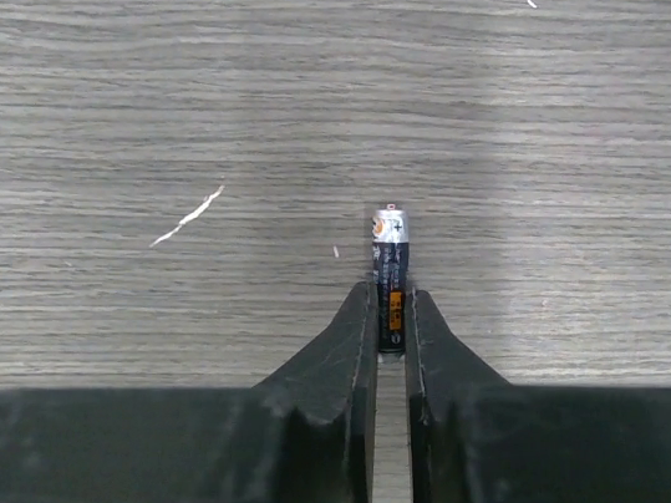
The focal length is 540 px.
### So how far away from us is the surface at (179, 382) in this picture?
16.0 centimetres

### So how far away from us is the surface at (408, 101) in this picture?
14.9 centimetres

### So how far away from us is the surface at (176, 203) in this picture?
15.7 centimetres

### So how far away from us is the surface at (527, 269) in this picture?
14.9 centimetres

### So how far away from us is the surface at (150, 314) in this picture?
15.9 centimetres

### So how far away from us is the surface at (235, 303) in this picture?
15.7 centimetres

